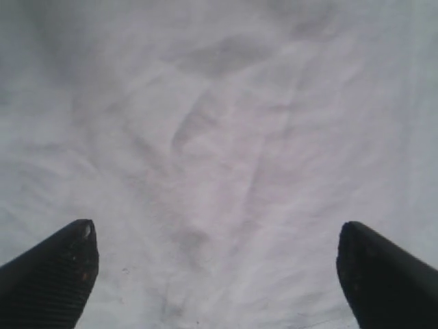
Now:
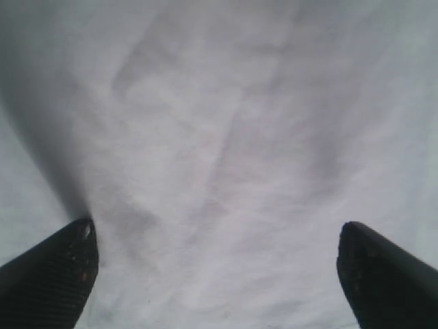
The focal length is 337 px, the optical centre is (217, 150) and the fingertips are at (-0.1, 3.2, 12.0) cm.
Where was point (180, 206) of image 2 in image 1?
[224, 225]
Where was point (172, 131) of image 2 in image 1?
[215, 171]
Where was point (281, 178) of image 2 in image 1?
[299, 198]
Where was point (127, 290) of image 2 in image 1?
[191, 291]
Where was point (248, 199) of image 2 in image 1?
[275, 216]
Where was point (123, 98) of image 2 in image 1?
[180, 151]
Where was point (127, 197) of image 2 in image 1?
[187, 222]
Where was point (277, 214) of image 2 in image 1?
[298, 226]
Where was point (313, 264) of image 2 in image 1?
[329, 262]
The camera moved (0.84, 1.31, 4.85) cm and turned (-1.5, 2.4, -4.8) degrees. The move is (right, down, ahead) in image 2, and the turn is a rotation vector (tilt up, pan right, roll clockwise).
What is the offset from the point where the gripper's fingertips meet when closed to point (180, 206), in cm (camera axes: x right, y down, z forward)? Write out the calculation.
In image 1: (224, 225)
Lens distortion: small
With the camera's turn undone = (224, 225) rotated by (1.5, -2.4, 4.8) degrees = (204, 216)
Parallax in x = 204 - 180 = 24 px
Pixels from centre = 204 - 217 = -13 px
Depth = (focal length · move right - pixels from centre · move ahead) / parallax = (337 · 0.84 - (-13) · 4.85) / 24 = (283.08 - (-63.05)) / 24 = 346.13 / 24 = 14.4 cm
Right of the camera = (x - centre x) · depth / focal length = (180 - 217) · 14.4 / 337 = -1.6 cm
Down from the camera = (y - centre y) · depth / focal length = (206 - 150) · 14.4 / 337 = 2.4 cm
From the fingertips = (right, down, depth) - fingertips = (-1.6, 2.4, 14.4) - (-0.1, 3.2, 12.0) = (-1.5, -0.8, 2.4) cm
Is that point where the fingertips would close? no
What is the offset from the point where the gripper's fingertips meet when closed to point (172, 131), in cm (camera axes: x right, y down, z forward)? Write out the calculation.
In image 1: (215, 171)
Lens distortion: small
With the camera's turn undone = (215, 171) rotated by (1.5, -2.4, 4.8) degrees = (200, 161)
Parallax in y = 161 - 131 = 30 px
Pixels from centre = 161 - 150 = 11 px
Depth = (focal length · move down - pixels from centre · move ahead) / parallax = (337 · 1.31 - 11 · 4.85) / 30 = (441.47 - 53.35) / 30 = 388.12 / 30 = 12.9 cm
Right of the camera = (x - centre x) · depth / focal length = (172 - 217) · 12.9 / 337 = -1.7 cm
Down from the camera = (y - centre y) · depth / focal length = (131 - 150) · 12.9 / 337 = -0.7 cm
From the fingertips = (right, down, depth) - fingertips = (-1.7, -0.7, 12.9) - (-0.1, 3.2, 12.0) = (-1.6, -3.9, 0.9) cm
Is that point where the fingertips would close? no
